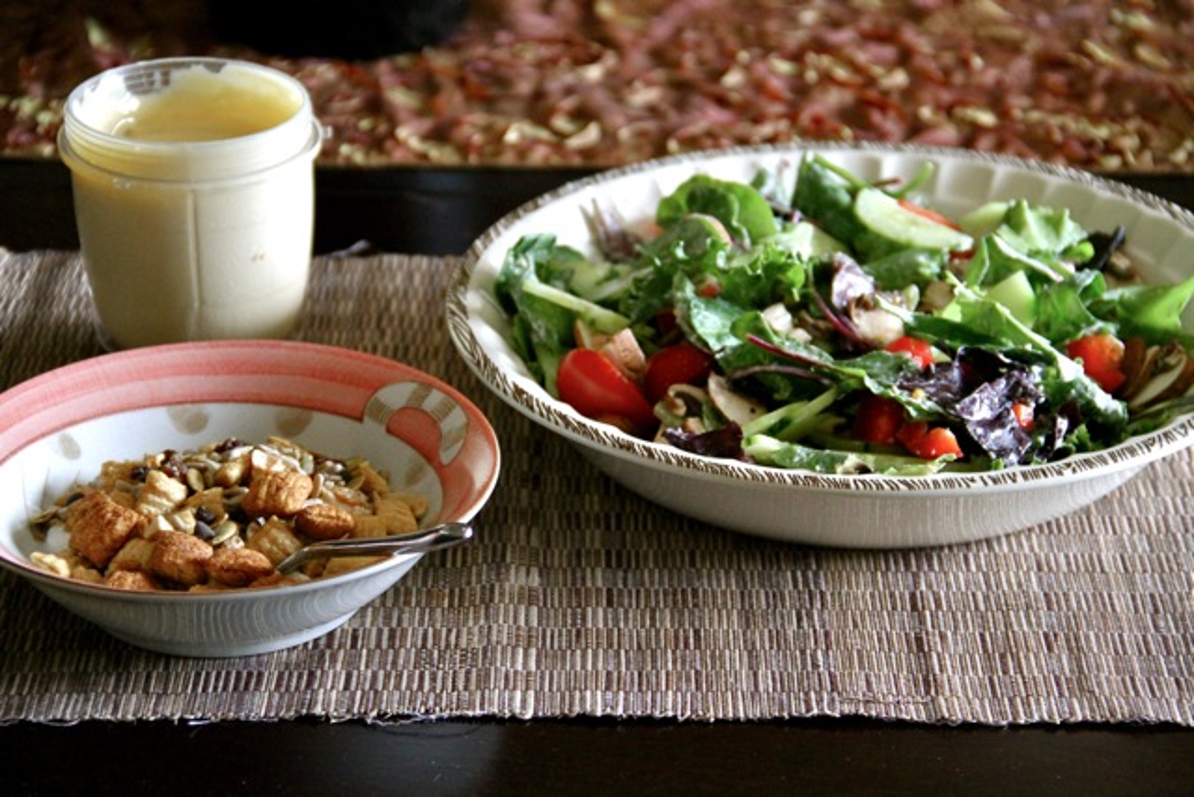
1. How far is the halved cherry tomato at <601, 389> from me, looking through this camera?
The depth is 80.3 cm.
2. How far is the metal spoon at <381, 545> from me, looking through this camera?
The depth is 71.4 cm.
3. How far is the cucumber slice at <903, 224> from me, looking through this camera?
The depth is 88.8 cm.
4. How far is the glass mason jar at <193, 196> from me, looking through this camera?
The depth is 84.8 cm.
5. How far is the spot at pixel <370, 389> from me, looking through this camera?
The depth is 80.2 cm.
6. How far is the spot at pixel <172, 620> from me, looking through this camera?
The depth is 69.9 cm.
